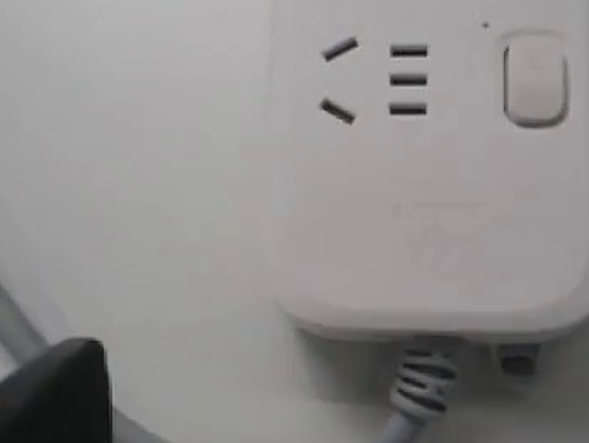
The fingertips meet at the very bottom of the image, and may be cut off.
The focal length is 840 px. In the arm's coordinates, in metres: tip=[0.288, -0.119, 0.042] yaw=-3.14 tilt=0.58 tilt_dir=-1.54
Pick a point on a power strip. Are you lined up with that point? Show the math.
Power strip: at (441, 38)
Going straight down, the gripper lands at: (386, 417)
Gap right in the picture ≈ 0.011 m
Gap up in the picture ≈ 0.070 m
Picture right, in the arm's axes = (cos(yaw), sin(yaw)) = (cos(-3.14), sin(-3.14)) = (-1.000, -0.002)
Picture up, in the arm's axes = (-sin(yaw), cos(yaw)) = (0.002, -1.000)
Move = gap right × picture right + gap up × picture up = 0.011 × (-1.000, -0.002) + 0.070 × (0.002, -1.000) = (-0.011, -0.070) m
Target = tip + move = (0.288, -0.119) + (-0.011, -0.070) = (0.277, -0.189) m
Distance to move = √((-0.011)² + (-0.070)²) = 0.071 m
Lined up (within 0.02 m)? 0.071 ≥ 0.02, so no
